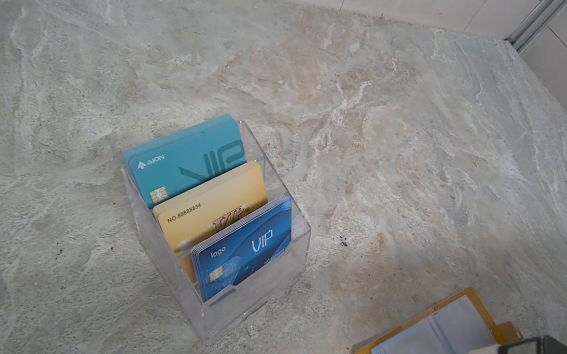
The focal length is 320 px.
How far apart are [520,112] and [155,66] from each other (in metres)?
0.603

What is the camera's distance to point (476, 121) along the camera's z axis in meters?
0.526

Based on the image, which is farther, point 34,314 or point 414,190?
point 414,190

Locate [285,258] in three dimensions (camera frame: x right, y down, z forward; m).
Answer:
(0.001, 0.062, 0.252)

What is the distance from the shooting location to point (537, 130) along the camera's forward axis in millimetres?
577

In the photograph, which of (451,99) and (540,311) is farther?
(451,99)

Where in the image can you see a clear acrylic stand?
(260, 297)

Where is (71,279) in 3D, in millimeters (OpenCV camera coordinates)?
(-151, 69, 222)

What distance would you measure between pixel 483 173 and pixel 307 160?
26.8 centimetres

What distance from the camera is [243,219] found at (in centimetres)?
22.8

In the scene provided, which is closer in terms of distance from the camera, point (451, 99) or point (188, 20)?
point (188, 20)

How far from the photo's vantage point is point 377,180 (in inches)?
14.95

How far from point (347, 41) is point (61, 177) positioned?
1.426ft

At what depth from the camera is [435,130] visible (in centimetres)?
47.4

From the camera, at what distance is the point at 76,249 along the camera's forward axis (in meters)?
0.235

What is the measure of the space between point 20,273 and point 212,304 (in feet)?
0.450

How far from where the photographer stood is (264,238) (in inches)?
9.74

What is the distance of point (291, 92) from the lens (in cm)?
42.0
